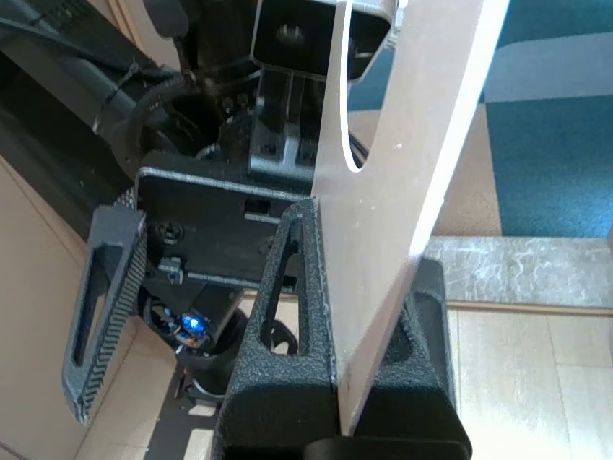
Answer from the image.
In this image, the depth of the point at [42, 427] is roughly 974 mm.
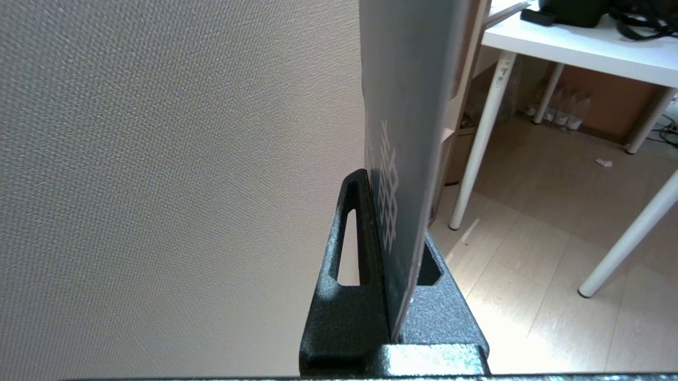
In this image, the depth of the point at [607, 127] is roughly 1687 mm.
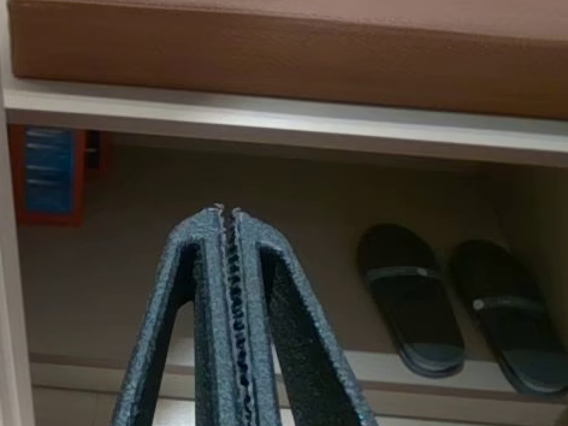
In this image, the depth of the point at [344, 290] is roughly 1129 mm.
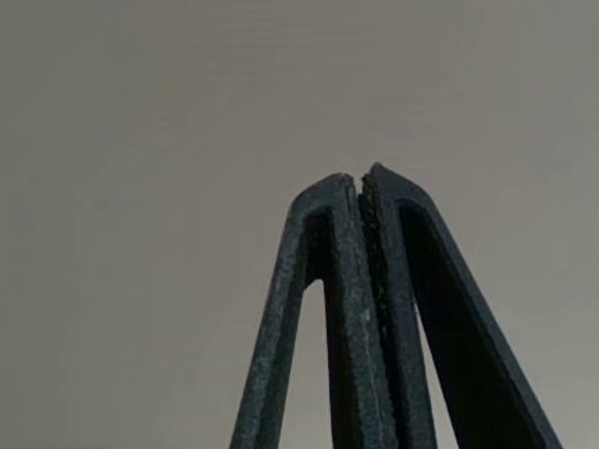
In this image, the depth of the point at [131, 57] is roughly 612 mm.
